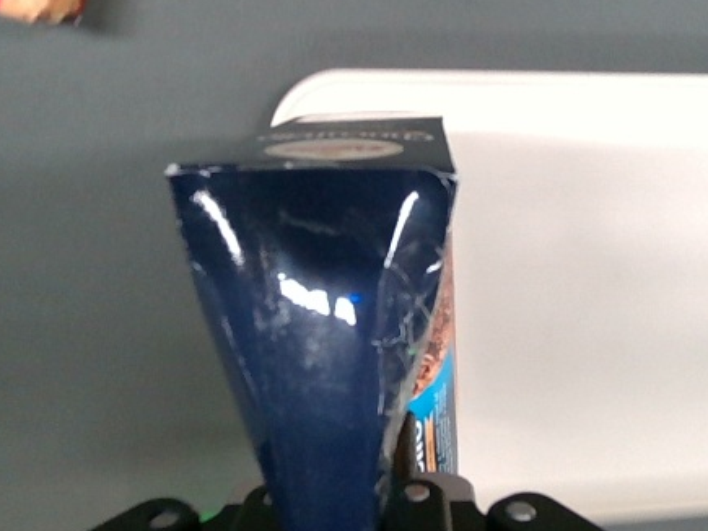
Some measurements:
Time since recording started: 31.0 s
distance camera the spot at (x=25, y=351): 29.8 cm
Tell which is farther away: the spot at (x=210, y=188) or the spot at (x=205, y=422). The spot at (x=205, y=422)
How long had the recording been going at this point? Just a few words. 31.0 seconds
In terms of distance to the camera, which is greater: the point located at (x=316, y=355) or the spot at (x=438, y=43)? The spot at (x=438, y=43)
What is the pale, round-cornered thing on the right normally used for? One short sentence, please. It looks like a tray, which is normally used for holding or carrying things.
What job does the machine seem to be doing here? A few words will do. Picking up or moving a package
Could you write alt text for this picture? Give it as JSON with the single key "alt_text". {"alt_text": "A shiny dark blue package held by a black gripper, with a pale tray on a grey surface behind it."}
